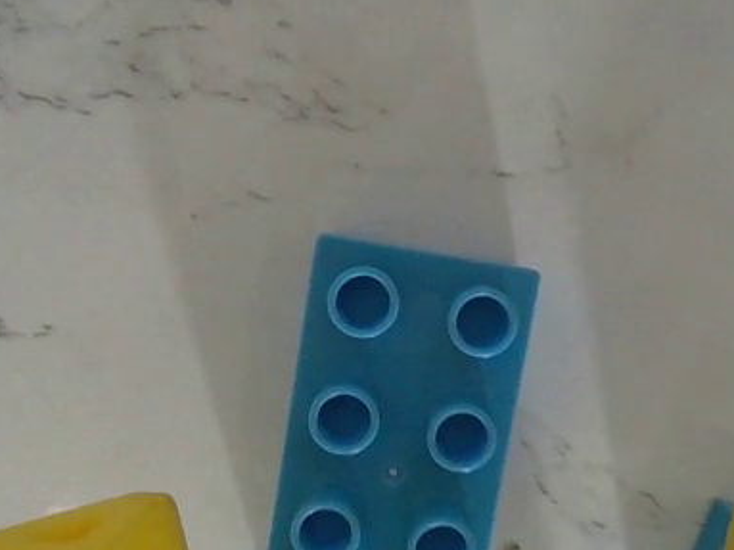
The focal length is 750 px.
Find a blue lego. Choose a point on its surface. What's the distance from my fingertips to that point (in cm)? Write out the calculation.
Where the fingertips would meet: at (455, 537), depth ≈ 9.5 cm
Blue lego: at (414, 336), depth ≈ 10.2 cm
Ahead = object depth − fingertip depth = 10.2 − 9.5 = 0.7 cm
Right of the fingertips ≈ -0.5 cm
Down from the fingertips ≈ -2.5 cm
Total distance = √(ahead² + right² + down²) = √(0.7² + (-0.5)² + (-2.5)²) = 2.6 cm
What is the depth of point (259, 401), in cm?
12.3
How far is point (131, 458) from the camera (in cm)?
12.2
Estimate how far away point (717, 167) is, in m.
0.125
